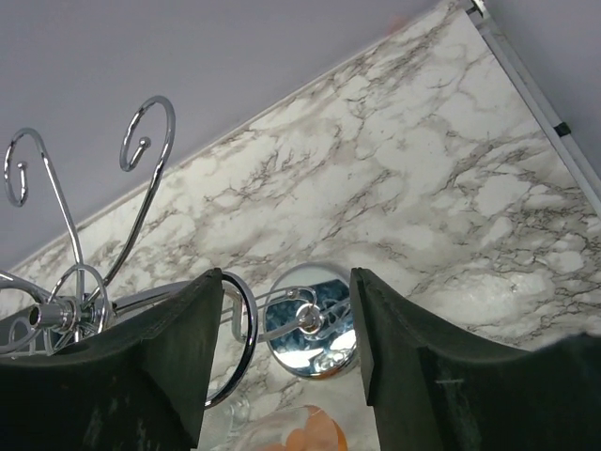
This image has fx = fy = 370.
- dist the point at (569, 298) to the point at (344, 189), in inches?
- Approx. 11.0 in.
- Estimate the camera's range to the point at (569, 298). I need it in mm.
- Approx. 364 mm.
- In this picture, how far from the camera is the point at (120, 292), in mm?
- Approx. 656 mm.
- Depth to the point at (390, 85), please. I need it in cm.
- Approx. 50.5 cm.
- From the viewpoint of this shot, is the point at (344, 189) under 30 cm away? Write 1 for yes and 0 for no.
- 0
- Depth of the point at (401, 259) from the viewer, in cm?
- Approx. 44.7 cm.
